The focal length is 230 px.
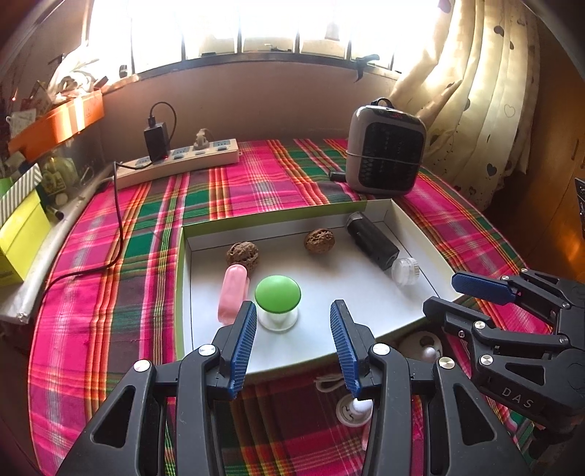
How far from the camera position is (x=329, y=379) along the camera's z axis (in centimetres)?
13.7

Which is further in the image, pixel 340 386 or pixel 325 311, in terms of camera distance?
pixel 325 311

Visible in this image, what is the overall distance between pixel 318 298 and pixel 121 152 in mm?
611

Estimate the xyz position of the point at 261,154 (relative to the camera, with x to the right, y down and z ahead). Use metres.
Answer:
(-0.061, -0.186, 0.414)

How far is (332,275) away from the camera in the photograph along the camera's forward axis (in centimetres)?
21.2

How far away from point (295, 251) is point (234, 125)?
1.410 ft

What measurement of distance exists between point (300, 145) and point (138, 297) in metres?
0.427

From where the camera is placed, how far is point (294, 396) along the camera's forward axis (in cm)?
13.5

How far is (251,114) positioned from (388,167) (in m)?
0.376

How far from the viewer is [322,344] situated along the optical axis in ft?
0.536

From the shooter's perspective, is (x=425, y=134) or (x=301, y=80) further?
(x=301, y=80)

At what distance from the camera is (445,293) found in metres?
0.188

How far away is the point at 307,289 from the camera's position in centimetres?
19.9

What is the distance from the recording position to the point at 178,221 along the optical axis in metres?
0.258

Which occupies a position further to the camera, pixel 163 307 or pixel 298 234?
pixel 298 234

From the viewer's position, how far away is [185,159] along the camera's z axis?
0.342m

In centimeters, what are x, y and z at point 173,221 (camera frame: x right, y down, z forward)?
(-15.1, -3.5, 25.8)

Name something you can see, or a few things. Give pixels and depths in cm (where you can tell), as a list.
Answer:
- small clear jar (404,271)
- pink tube (231,293): 16.5 cm
- green-capped clear stand (277,294)
